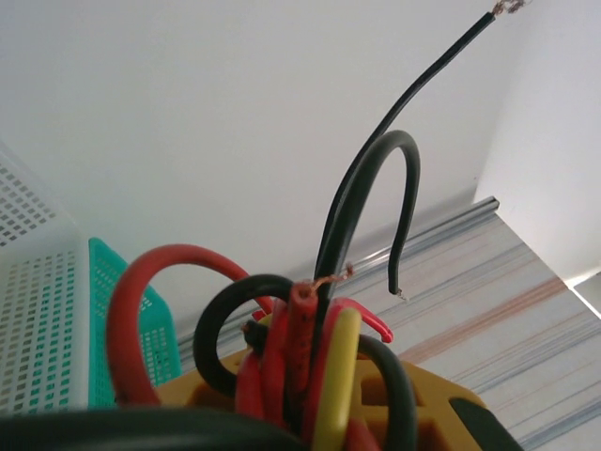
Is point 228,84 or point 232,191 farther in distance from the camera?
point 232,191

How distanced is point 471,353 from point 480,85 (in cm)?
56.8

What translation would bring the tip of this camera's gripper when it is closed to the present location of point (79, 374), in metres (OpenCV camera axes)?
(-0.235, 0.129, 0.297)

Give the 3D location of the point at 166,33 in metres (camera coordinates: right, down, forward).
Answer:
(-0.168, -0.245, 0.469)

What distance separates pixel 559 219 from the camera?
135.3 cm

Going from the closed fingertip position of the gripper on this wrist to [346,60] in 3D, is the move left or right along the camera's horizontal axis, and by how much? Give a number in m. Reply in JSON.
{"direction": "right", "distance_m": 0.081}

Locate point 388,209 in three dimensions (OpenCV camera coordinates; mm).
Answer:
(235, -34, 941)

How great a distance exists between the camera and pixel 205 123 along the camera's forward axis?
573 millimetres

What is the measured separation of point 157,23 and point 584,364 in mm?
978

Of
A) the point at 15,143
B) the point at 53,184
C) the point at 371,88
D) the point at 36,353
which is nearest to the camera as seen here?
the point at 36,353

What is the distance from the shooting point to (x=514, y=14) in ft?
2.146

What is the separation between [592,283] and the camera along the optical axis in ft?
7.684

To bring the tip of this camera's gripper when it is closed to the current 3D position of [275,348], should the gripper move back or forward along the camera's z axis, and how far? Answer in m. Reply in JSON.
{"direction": "back", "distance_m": 0.022}

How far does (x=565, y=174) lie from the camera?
1140 mm

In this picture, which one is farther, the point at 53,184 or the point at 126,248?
the point at 126,248

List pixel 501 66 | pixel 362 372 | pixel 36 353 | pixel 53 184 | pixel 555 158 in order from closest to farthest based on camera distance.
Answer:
pixel 362 372 < pixel 36 353 < pixel 53 184 < pixel 501 66 < pixel 555 158

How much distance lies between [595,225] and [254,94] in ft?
5.453

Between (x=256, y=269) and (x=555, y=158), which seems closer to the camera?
(x=256, y=269)

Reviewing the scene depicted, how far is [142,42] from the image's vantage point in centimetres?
46.6

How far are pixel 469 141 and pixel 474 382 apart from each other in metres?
0.534

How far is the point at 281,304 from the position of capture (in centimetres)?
7.6

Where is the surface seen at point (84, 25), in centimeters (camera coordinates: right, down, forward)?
(-25.5, -23.6, 43.3)

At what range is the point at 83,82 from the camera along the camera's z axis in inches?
18.58

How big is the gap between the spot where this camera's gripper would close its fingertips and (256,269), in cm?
79.0

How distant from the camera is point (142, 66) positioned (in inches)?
19.10

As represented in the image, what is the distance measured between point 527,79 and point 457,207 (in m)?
0.368

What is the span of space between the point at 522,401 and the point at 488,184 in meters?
0.556
